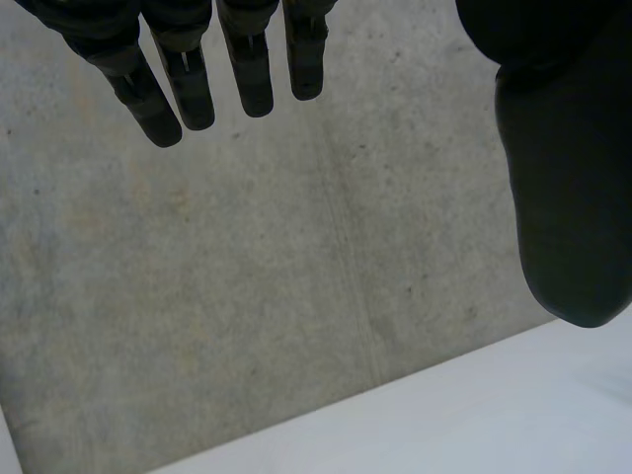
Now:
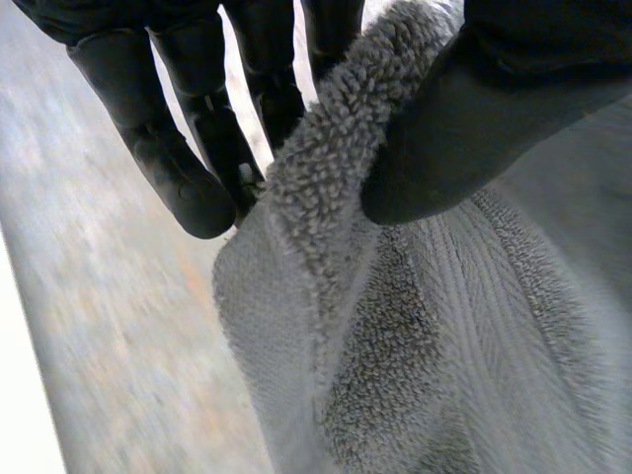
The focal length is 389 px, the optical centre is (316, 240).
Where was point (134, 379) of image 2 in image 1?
[15, 171]
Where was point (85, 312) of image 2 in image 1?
out of view
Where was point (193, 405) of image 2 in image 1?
[68, 204]
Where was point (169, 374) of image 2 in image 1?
[49, 174]
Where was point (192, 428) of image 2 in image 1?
[65, 221]
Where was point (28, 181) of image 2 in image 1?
out of view
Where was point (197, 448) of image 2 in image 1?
[68, 238]
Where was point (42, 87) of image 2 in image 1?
out of view
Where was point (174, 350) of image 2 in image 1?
[56, 155]
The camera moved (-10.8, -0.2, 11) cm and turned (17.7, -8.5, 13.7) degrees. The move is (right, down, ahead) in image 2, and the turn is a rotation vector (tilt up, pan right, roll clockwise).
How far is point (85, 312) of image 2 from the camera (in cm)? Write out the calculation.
Match in image 1: out of view, so can't triangulate
Depth by eye ≈ 52.7 cm
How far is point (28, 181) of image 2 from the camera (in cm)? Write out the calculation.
Match in image 1: out of view, so can't triangulate
Depth by eye ≈ 58.0 cm
